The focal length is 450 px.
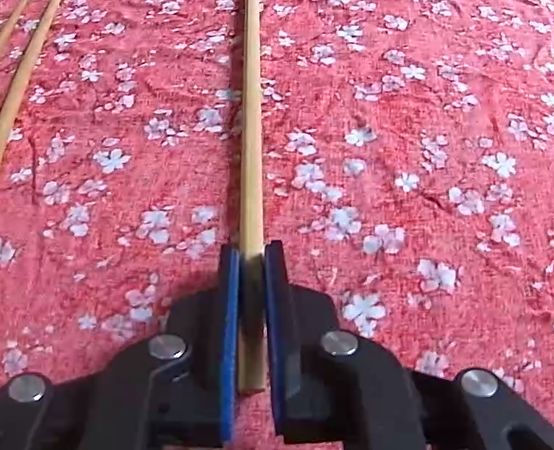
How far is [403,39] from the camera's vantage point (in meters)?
0.183

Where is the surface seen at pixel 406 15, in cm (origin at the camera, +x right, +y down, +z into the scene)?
(6.3, -9.7, 19.3)

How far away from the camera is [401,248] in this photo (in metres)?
0.131

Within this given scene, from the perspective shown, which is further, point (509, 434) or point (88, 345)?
point (88, 345)

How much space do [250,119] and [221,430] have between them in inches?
4.43

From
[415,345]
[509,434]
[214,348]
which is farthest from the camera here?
[415,345]

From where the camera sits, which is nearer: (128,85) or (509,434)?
(509,434)

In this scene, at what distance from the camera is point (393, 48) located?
18.0 cm

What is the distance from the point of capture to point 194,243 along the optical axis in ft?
0.438

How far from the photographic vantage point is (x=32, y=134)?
158 mm

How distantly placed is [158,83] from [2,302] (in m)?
0.103

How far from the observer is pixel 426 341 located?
11.6 centimetres

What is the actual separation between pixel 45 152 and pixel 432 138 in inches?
5.63

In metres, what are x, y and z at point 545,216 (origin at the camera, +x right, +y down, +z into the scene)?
(0.090, 0.001, 0.134)

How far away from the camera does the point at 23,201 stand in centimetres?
14.2

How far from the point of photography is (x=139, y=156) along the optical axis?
15.1 centimetres

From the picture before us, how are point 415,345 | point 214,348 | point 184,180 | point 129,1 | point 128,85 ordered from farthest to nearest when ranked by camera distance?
point 129,1 → point 128,85 → point 184,180 → point 415,345 → point 214,348

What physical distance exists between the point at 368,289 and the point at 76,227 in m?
0.092

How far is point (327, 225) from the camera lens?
136 millimetres

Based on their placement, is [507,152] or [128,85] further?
[128,85]

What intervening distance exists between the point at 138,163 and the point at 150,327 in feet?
0.193

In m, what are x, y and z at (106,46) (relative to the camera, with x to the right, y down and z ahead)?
(-0.078, -0.080, 0.185)

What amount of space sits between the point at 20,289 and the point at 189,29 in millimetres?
135
